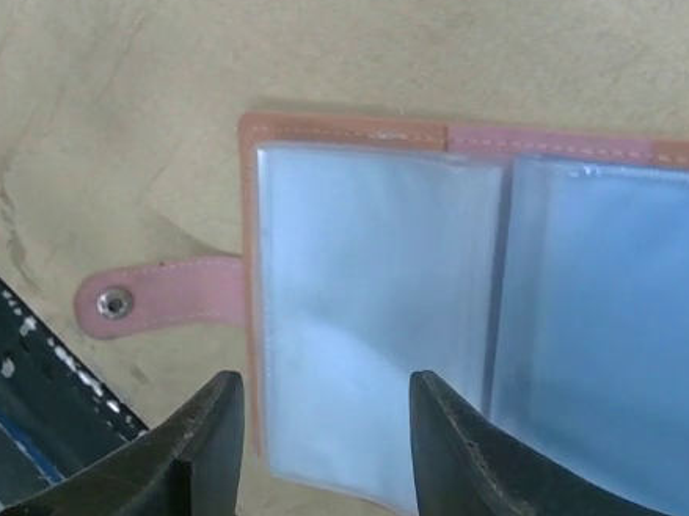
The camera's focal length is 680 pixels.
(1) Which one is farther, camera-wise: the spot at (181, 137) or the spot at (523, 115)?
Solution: The spot at (181, 137)
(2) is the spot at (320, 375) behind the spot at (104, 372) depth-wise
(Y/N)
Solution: N
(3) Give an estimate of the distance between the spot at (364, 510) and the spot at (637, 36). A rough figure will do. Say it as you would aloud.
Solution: Fourteen centimetres
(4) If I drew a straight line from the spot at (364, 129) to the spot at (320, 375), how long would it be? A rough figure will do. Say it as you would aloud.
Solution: Seven centimetres
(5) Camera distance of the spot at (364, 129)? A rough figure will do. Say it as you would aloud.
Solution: Seventeen centimetres
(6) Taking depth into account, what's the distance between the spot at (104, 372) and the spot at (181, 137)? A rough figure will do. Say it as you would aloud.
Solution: Ten centimetres
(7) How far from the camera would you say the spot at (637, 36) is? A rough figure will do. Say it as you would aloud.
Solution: Thirteen centimetres
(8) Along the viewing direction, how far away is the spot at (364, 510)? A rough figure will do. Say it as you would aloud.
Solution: Twenty centimetres
